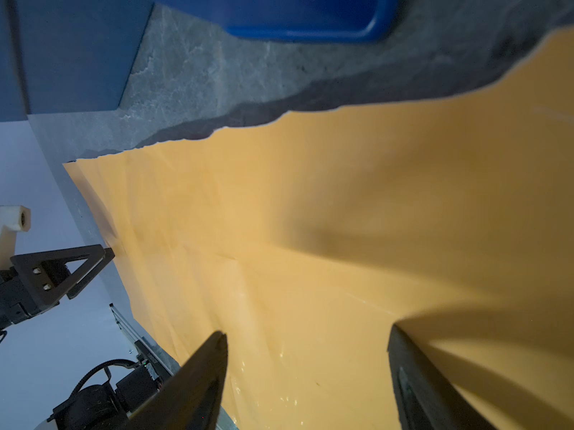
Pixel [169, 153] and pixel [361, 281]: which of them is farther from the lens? pixel [169, 153]
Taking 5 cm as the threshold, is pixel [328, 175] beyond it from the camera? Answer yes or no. yes
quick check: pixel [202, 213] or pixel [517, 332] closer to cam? pixel [517, 332]
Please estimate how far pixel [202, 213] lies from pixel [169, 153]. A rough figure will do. 5 cm
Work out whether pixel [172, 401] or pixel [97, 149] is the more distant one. pixel [97, 149]
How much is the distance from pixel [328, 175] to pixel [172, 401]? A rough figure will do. 8 cm
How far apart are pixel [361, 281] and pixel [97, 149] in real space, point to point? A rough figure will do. 31 cm
